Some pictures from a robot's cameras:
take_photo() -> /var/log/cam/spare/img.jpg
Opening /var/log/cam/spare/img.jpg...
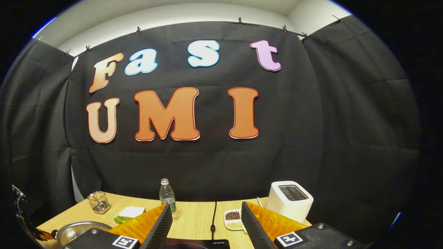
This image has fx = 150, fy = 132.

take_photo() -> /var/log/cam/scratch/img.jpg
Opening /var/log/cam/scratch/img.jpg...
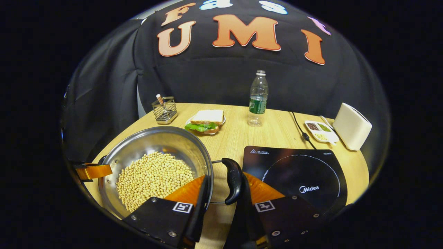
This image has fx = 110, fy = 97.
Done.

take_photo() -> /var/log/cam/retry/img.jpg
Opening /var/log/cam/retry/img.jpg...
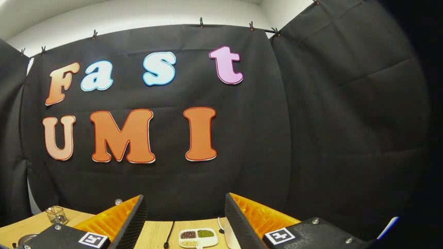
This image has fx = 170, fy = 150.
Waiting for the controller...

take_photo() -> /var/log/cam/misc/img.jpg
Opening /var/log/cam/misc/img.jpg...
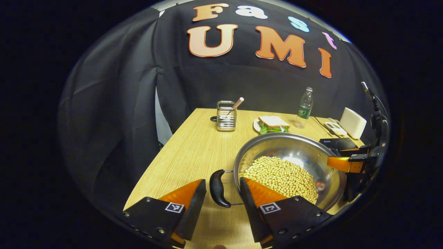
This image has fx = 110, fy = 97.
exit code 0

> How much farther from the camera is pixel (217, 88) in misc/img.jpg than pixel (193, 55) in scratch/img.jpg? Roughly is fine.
8 inches.
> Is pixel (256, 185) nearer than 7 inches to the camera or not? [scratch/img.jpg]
Yes.
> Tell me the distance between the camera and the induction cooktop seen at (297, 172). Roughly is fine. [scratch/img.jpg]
6 inches.
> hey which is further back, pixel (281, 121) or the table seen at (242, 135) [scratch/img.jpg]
Pixel (281, 121).
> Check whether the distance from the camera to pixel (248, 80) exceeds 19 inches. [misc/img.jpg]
Yes.
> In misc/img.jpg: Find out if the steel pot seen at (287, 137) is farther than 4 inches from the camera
Yes.
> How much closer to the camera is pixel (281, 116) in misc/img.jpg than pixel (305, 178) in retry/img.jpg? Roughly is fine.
9 inches.
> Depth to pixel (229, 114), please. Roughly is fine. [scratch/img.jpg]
20 inches.
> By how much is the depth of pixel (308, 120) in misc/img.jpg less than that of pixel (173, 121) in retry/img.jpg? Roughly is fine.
10 inches.
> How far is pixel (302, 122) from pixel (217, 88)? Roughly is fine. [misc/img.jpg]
21 inches.
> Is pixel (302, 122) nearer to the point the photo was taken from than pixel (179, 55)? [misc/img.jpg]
Yes.
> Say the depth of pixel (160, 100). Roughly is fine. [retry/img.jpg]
32 inches.
